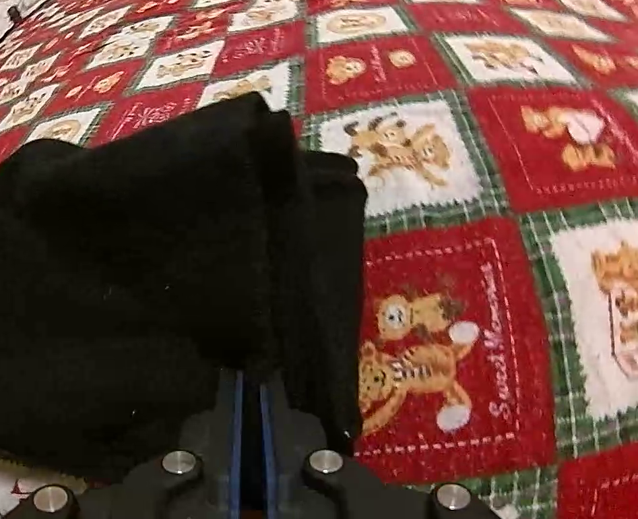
Input: Which is closest to the camera between point [239, 333] and point [207, 419]?
(A) point [239, 333]
(B) point [207, 419]
Output: B
Input: What distance is point [7, 392] from the camera at?
(A) 0.127 m
(B) 0.080 m
(C) 0.202 m
Output: A
Input: I'd like to know which is nearer the camera: point [72, 242] or point [457, 449].
(A) point [72, 242]
(B) point [457, 449]
Output: B
Input: What's the depth of point [105, 365] in this frame?
(A) 0.075 m
(B) 0.127 m
Output: B
Input: How far does the camera sit from point [304, 210]?
(A) 0.015 m
(B) 0.139 m
(C) 0.066 m
(D) 0.031 m
Output: B
